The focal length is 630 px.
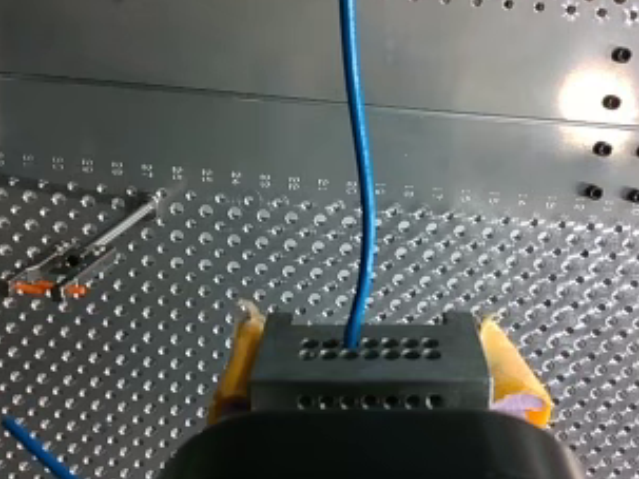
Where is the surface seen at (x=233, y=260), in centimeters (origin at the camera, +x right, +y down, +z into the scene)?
(-6.2, 1.5, 45.9)

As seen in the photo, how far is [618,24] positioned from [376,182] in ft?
0.606

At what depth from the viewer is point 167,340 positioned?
1.573 feet

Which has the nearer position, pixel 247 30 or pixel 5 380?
pixel 247 30

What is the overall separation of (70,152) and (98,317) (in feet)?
0.395

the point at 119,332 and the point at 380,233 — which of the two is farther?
the point at 119,332

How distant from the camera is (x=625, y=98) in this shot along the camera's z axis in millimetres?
413

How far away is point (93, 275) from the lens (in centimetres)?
32.0

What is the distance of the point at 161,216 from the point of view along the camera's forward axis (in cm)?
45.3

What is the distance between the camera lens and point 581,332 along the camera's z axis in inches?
18.20

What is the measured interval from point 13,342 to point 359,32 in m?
0.335

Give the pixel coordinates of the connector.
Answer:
[370, 378]

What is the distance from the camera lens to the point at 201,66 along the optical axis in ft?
1.384

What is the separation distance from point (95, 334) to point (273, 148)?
0.639ft

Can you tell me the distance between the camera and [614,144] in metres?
0.422

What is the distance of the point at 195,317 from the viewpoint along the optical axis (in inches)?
18.63

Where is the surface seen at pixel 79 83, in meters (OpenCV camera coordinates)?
(-0.157, -0.102, 0.431)
